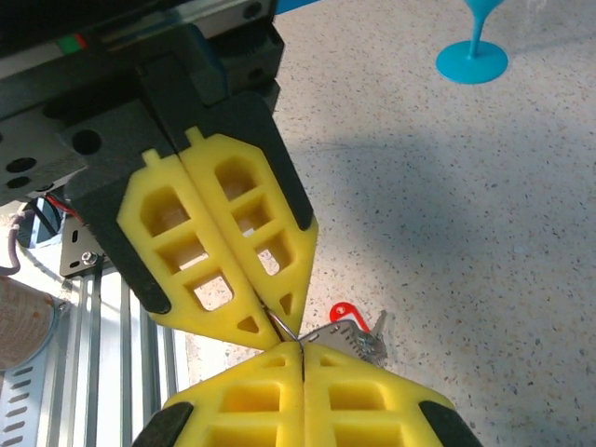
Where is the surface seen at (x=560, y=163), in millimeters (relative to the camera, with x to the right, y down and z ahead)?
(231, -57, 320)

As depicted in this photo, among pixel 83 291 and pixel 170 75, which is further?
pixel 83 291

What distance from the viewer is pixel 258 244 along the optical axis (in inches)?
3.82

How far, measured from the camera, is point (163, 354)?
0.302m

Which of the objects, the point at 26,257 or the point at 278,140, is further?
the point at 26,257

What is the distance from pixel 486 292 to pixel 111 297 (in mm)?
325

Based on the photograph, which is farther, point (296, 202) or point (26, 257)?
point (26, 257)

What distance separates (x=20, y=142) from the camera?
0.083 meters

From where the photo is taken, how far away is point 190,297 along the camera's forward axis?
91mm

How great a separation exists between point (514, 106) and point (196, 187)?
38.1 centimetres

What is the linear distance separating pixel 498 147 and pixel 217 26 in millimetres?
321

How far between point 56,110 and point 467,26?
49.5 cm

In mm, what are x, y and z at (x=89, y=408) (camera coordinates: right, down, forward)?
(-168, 145, 288)

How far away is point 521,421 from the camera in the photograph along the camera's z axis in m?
0.231

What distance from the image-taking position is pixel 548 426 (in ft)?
0.744

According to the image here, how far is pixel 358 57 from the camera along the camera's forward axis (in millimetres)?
451

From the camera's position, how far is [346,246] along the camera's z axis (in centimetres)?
31.9

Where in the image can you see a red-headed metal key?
(344, 314)
